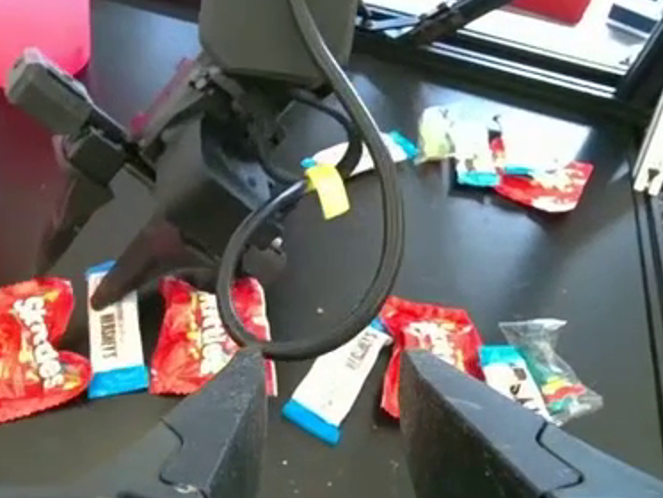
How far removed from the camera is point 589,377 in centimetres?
37.4

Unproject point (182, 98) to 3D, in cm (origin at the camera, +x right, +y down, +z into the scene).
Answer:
(-7.4, -7.4, 27.9)

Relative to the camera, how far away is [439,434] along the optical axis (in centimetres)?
8.4

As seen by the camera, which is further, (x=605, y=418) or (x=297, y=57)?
(x=605, y=418)

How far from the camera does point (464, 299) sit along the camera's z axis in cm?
39.8

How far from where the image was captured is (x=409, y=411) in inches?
3.84

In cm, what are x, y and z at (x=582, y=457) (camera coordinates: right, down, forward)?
(2.8, 2.4, 6.7)

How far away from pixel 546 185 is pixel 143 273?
332mm

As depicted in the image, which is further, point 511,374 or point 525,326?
point 525,326

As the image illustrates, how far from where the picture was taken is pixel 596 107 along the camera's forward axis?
587mm

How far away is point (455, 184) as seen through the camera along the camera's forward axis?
1.576 ft

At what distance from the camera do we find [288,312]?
36.3 centimetres

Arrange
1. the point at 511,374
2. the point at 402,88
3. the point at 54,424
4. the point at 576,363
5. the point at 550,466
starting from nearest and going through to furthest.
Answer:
the point at 550,466 → the point at 54,424 → the point at 511,374 → the point at 576,363 → the point at 402,88

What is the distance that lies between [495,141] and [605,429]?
26.3cm

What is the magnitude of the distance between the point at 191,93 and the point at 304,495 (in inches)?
8.23

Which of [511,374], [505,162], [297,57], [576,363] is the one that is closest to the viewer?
[297,57]

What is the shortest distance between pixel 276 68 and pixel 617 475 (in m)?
0.200

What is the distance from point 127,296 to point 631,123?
1.618ft

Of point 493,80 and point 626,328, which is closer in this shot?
point 626,328

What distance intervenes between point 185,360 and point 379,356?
0.116m

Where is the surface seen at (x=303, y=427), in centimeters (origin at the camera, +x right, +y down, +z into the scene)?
(-1.6, 9.8, 31.1)

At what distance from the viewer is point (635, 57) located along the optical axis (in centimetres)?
59.1

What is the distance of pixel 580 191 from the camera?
492 millimetres
